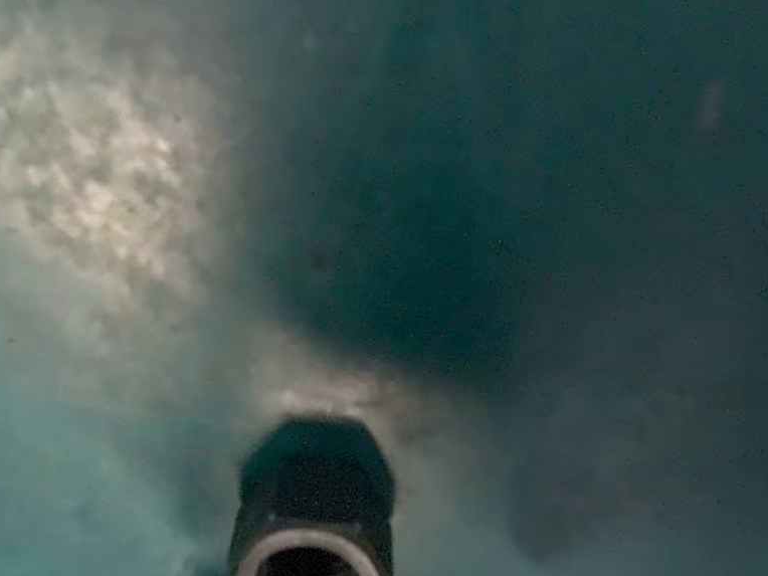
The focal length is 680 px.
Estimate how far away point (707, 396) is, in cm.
8.9
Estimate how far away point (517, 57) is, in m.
0.072
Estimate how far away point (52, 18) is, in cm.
7.3
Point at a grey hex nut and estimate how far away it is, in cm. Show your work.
Pixel: (310, 553)
Edge pixels: (231, 545), (391, 545)
Size in the image = 391 - 231 = 160 px
Physical size ≈ 2.2 cm
Depth = focal length · physical size / size in the image = 680 · 2.2 / 160 = 9.4 cm
